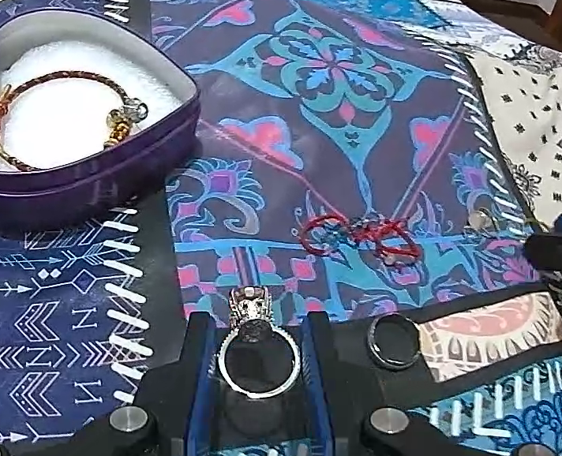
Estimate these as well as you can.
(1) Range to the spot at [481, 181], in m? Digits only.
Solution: 0.251
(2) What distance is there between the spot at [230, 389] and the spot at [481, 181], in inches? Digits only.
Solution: 7.6
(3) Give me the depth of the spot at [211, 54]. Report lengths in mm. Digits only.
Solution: 235
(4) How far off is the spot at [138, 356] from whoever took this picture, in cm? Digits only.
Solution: 14.7
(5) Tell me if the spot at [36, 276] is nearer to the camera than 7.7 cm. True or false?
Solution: False.
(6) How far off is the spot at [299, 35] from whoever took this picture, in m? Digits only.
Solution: 0.258
